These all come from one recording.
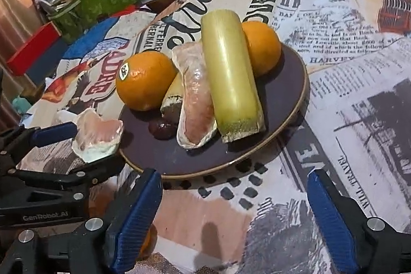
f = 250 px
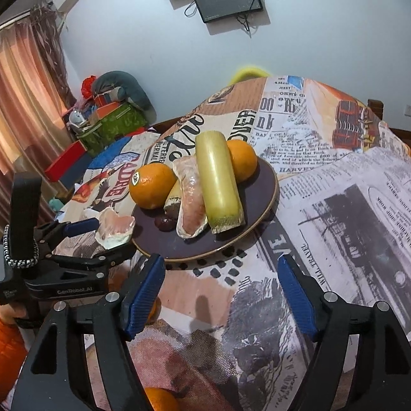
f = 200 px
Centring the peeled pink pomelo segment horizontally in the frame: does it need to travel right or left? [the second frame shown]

Right.

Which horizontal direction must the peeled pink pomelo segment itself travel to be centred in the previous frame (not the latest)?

Right.

